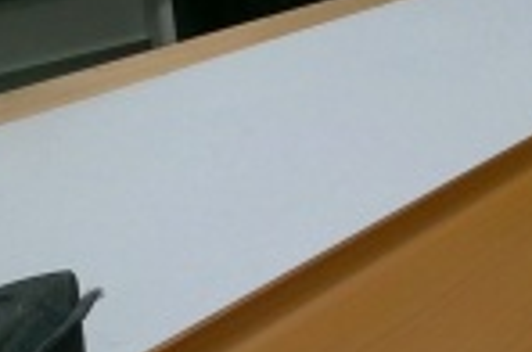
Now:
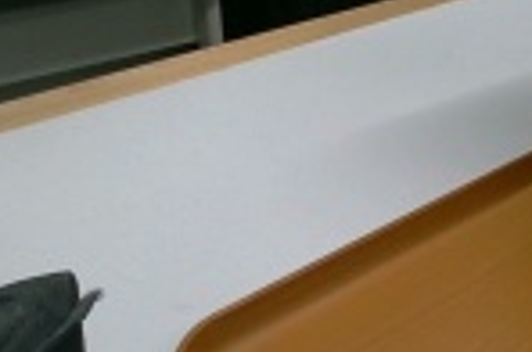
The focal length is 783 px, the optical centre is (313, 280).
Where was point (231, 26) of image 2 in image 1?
[184, 25]
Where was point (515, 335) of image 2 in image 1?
out of view
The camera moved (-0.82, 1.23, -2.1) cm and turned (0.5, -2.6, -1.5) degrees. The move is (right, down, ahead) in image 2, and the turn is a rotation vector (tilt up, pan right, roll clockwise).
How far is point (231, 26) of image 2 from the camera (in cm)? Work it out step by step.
Match in image 1: (184, 25)
Lens distortion: small
With the camera's turn undone = (184, 25) rotated by (-0.5, 2.6, 1.5) degrees = (227, 31)
Disparity in y = 31 − 26 = 5 px, too small to triangulate
Depth by eye ≈ 189.0 cm
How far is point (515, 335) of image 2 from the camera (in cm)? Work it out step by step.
Match in image 1: out of view, so can't triangulate
Depth by eye ≈ 27.7 cm
